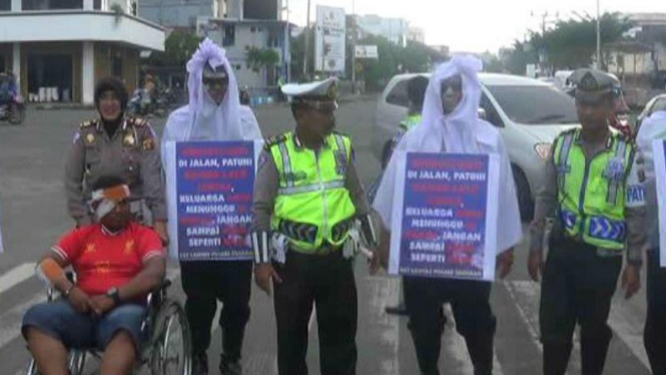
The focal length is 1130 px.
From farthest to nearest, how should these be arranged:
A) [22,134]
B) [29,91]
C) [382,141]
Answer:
[29,91], [22,134], [382,141]

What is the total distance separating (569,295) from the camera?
19.4ft

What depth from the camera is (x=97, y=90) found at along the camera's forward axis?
656cm

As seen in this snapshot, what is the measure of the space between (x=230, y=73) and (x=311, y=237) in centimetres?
146

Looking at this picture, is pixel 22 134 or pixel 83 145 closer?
pixel 83 145

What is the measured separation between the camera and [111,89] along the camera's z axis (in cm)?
655

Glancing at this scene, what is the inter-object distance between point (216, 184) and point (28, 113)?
142ft

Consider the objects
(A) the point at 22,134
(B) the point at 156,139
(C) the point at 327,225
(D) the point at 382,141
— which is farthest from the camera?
(A) the point at 22,134

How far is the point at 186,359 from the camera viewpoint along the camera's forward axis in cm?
635

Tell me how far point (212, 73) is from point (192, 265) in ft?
3.72

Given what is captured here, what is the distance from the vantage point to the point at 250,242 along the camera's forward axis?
6395 millimetres

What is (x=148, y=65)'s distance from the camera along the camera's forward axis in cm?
7400

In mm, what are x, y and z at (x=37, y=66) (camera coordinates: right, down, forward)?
(-14846, -6064, 56938)

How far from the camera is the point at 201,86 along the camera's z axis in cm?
661

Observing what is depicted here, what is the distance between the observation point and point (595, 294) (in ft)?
19.0

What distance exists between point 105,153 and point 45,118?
37.5 meters

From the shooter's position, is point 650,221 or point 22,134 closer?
point 650,221

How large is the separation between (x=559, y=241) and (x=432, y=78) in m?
1.07

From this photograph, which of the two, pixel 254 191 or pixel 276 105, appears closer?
pixel 254 191

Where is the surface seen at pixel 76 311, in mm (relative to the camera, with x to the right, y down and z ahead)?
(-1336, 645, 5906)

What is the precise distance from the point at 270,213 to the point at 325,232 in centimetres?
32

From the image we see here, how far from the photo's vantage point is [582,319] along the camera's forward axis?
5914mm

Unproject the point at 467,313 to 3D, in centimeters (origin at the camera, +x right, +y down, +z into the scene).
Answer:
(69, 65, 586)
